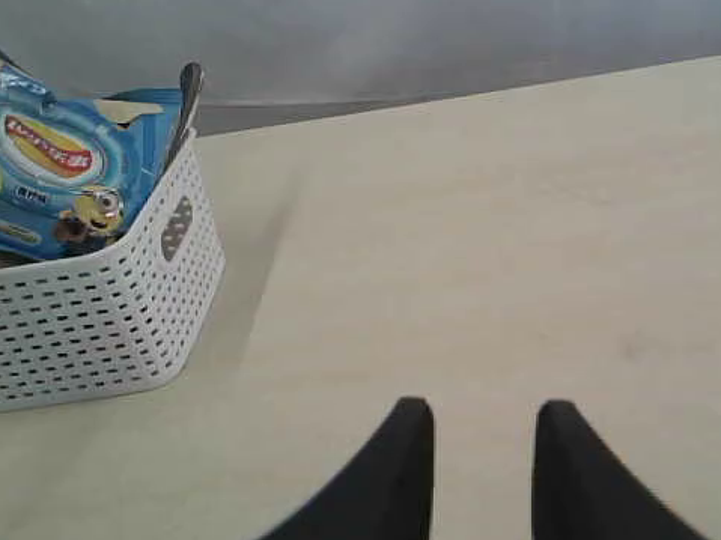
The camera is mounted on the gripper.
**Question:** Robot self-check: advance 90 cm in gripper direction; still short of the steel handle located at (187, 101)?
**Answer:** nope

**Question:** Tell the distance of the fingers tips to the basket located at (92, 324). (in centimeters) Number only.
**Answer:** 30.6

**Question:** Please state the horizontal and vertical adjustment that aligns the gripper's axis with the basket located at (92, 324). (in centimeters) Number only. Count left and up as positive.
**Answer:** [18.1, -8.1]

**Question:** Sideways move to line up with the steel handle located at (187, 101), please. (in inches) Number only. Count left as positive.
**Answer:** 6.4

